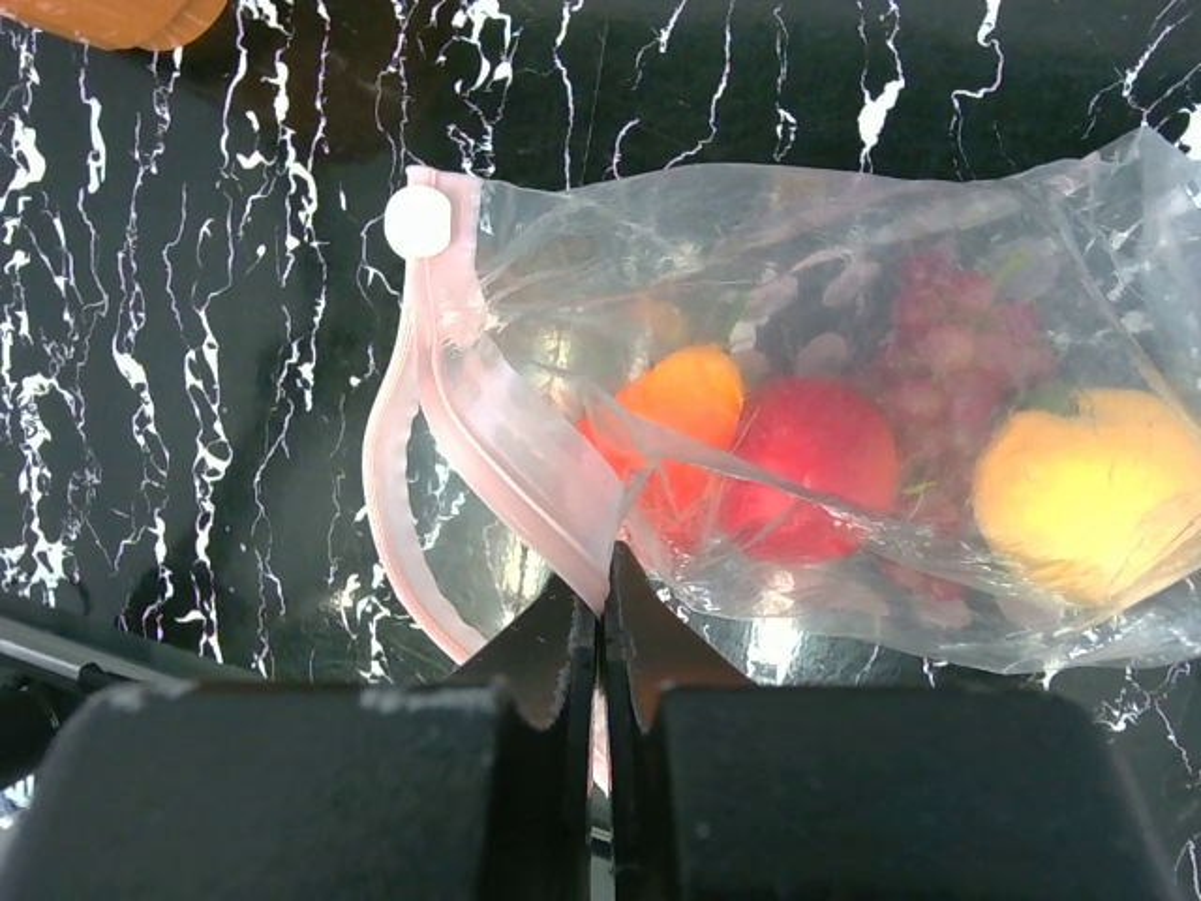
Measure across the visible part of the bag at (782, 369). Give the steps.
Real span ≈ 21.3 cm
Opposite edges: (782, 167), (782, 616)
Apparent span = 616 − 167 = 449 px
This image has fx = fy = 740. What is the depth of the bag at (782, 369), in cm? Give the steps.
Depth = focal length × real span / apparent span = 740 × 21.3 / 449 = 35.1 cm
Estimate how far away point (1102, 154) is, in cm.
29.4
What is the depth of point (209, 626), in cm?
46.2
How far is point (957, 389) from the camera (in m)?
0.333
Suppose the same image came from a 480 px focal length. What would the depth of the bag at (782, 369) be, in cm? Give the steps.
Depth = focal length × real span / apparent span = 480 × 21.3 / 449 = 22.8 cm
